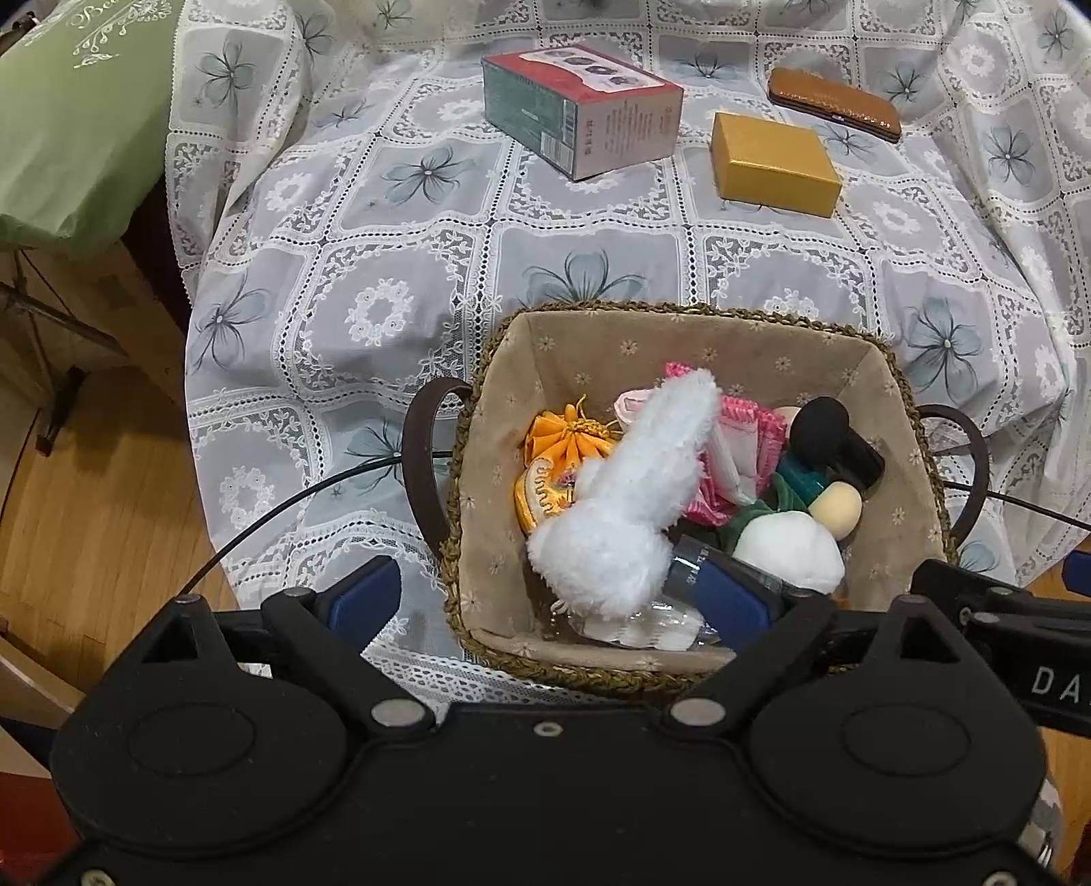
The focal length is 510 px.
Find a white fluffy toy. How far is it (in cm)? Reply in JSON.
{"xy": [600, 555], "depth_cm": 18.1}
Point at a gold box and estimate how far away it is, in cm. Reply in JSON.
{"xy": [763, 161], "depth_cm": 27.7}
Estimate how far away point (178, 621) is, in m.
0.07
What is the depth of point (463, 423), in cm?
22.5
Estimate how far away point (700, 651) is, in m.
0.20
